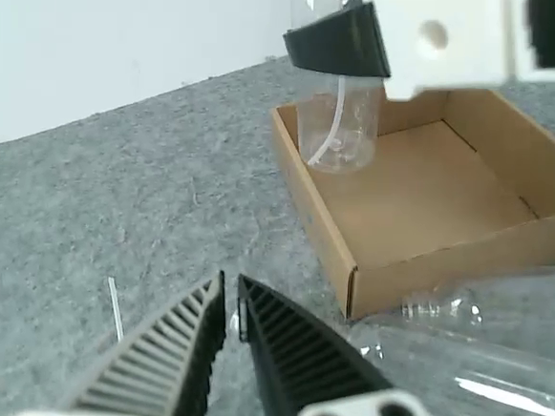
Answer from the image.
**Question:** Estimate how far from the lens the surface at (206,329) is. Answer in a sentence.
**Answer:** In camera coordinates, the surface at (206,329) has a depth of 10.4 cm.

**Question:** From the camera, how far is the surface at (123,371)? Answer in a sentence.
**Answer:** In camera coordinates, the surface at (123,371) has a depth of 8.6 cm.

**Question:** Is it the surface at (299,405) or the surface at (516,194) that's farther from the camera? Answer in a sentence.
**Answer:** Of the pair the surface at (299,405) and the surface at (516,194), the one farther out is the surface at (516,194).

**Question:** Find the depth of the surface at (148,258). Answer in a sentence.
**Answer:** The z-distance from the camera to the surface at (148,258) is 34.5 cm.

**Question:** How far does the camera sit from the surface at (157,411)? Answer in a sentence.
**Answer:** In this image, the depth of the surface at (157,411) is roughly 7.7 cm.

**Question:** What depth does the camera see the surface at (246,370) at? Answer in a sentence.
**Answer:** Along the camera's viewing axis, the surface at (246,370) is 25.0 cm out.

